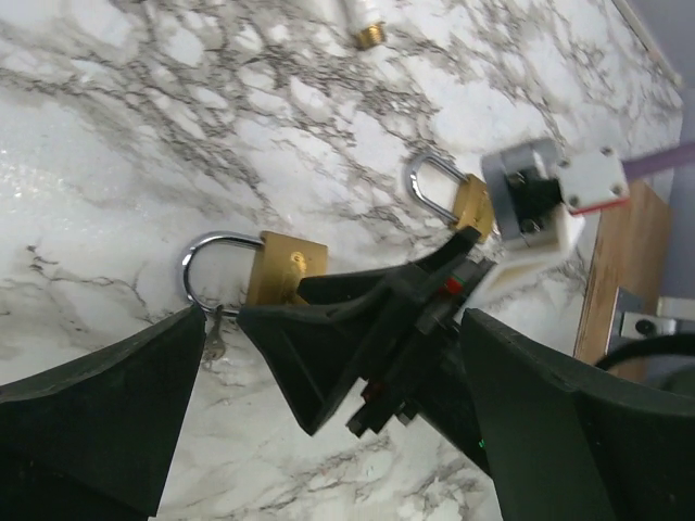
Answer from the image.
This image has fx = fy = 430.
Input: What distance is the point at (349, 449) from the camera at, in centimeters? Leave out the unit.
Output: 35
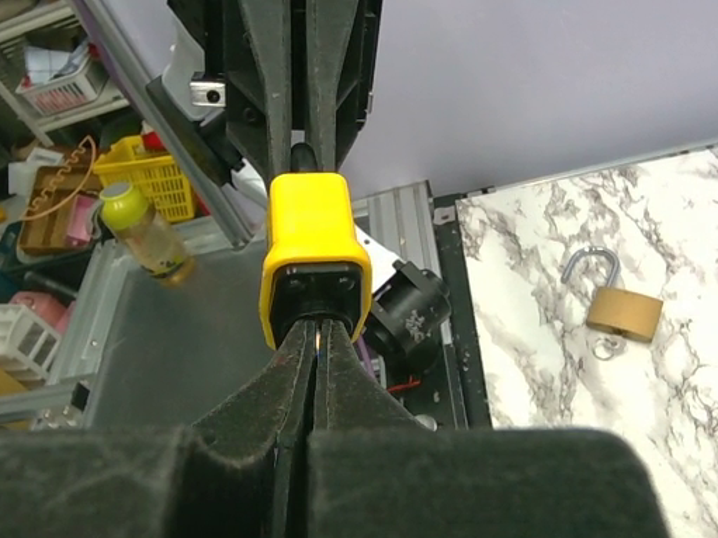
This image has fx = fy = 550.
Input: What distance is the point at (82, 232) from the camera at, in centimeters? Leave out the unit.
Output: 186
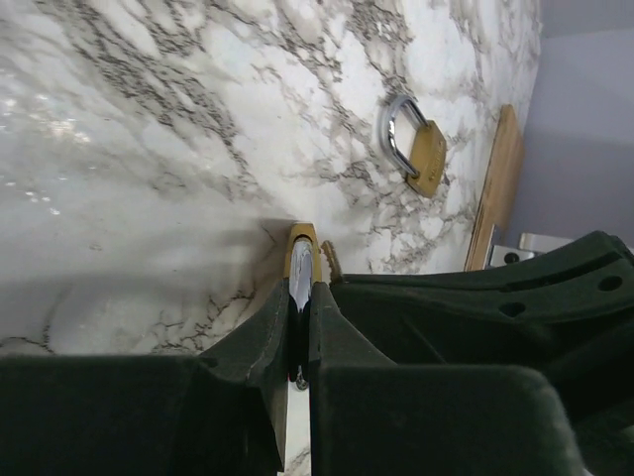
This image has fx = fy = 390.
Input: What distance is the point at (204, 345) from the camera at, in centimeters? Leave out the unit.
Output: 18
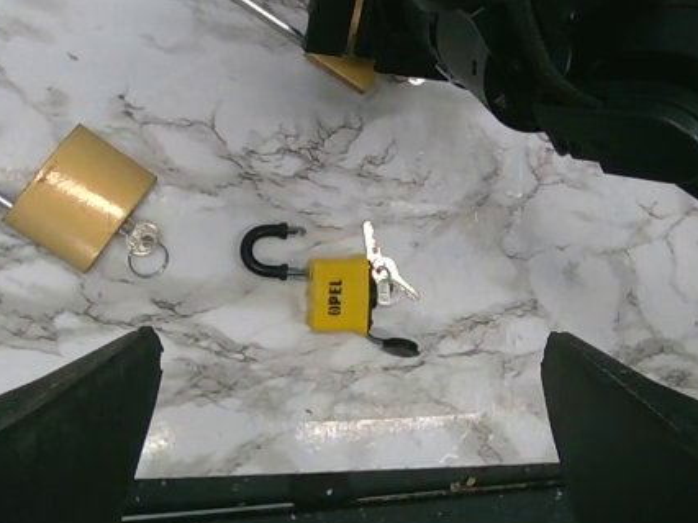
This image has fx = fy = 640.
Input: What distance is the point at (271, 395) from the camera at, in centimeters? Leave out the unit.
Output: 40
